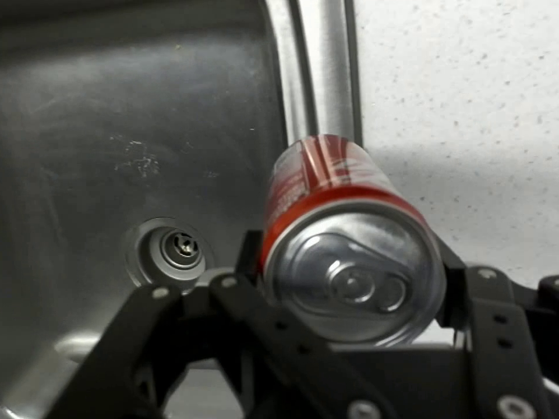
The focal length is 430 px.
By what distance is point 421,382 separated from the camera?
89 millimetres

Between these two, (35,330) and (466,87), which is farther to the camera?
(35,330)

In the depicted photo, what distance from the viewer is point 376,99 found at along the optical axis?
0.28m

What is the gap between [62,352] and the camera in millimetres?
446

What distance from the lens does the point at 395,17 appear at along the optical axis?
0.27 meters

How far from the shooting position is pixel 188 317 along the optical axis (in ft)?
0.37

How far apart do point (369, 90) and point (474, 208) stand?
10.7 centimetres

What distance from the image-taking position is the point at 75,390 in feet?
0.27

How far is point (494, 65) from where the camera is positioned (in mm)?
268

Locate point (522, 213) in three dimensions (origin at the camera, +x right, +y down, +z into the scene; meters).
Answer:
(0.162, 0.003, 0.294)

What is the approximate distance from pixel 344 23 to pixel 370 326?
0.20 metres

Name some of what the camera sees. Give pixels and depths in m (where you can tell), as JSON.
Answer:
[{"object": "red can", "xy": [347, 244], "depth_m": 0.135}, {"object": "drain", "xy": [172, 256]}]

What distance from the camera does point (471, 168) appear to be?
11.35 inches

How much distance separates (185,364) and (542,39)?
0.27m

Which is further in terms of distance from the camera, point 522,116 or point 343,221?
point 522,116

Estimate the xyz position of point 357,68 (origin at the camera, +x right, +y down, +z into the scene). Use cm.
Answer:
(5.0, -9.1, 27.9)

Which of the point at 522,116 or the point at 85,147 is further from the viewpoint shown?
the point at 85,147
